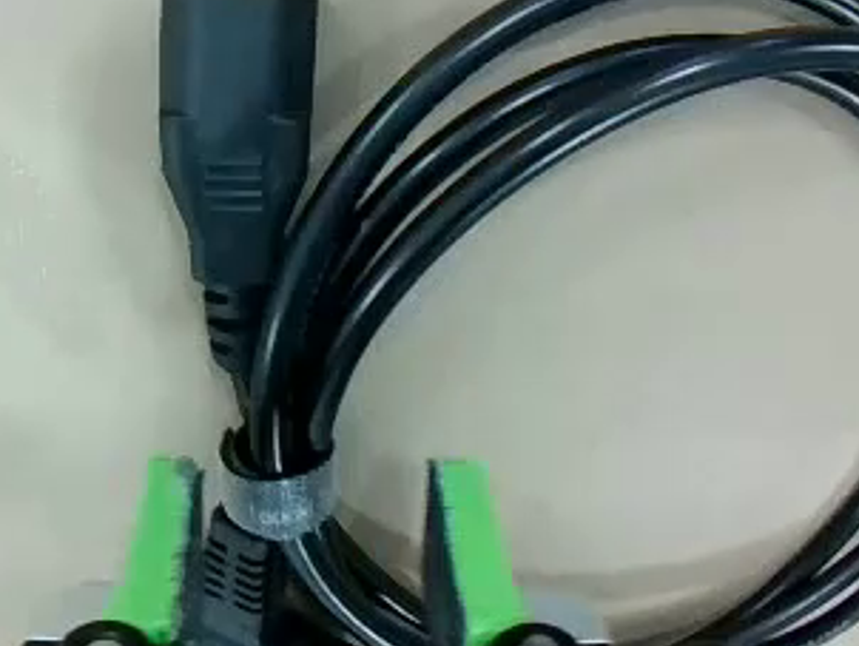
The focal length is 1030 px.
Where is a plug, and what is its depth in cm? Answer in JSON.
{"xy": [237, 38], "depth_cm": 14.1}
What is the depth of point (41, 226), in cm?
16.7
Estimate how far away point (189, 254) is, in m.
0.159
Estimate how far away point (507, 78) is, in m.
0.156
